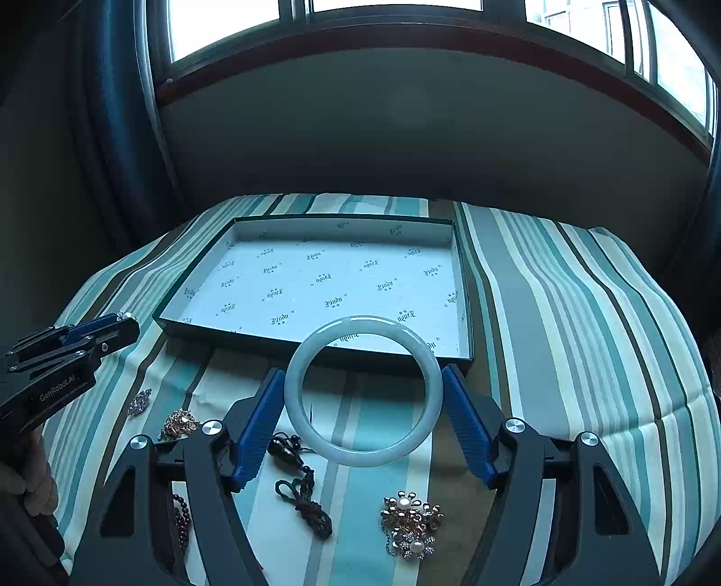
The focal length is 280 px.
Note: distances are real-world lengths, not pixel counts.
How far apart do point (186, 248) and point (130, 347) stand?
0.243m

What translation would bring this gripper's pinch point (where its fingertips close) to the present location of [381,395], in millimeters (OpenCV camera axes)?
(14, 39, 87)

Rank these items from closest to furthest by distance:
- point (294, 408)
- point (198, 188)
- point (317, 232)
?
1. point (294, 408)
2. point (317, 232)
3. point (198, 188)

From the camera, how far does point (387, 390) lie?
219 mm

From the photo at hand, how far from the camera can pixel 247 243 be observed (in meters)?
0.391

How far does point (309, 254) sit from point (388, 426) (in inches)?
9.59

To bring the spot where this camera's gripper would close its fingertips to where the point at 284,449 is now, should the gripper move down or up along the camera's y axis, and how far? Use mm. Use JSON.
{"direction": "down", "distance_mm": 70}

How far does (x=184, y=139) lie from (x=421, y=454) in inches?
40.23

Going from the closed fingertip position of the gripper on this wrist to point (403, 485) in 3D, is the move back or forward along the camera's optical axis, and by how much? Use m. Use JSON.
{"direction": "forward", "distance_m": 0.033}

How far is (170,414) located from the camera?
0.658ft

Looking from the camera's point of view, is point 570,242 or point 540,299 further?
point 570,242

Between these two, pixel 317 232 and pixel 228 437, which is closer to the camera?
pixel 228 437

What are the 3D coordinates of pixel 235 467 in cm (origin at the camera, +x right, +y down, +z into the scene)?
(-3.7, 4.8, 6.3)

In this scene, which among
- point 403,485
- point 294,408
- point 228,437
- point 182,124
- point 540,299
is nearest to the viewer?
point 228,437

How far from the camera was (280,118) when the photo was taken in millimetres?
606

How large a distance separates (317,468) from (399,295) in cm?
18.9

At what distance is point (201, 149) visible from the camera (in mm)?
682

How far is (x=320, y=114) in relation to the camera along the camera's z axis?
0.588 meters

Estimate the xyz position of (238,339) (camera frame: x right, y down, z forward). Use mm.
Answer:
(-112, 34, 230)

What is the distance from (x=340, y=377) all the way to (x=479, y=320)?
0.149 metres

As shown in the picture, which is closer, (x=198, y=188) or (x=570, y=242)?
(x=570, y=242)

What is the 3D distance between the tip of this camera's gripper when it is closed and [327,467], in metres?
0.100

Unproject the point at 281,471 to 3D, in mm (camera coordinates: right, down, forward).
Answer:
(-61, 127, 173)

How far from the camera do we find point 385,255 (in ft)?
1.129

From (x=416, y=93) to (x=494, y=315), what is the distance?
570 millimetres

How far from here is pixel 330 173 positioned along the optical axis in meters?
0.710

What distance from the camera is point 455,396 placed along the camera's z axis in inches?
3.93
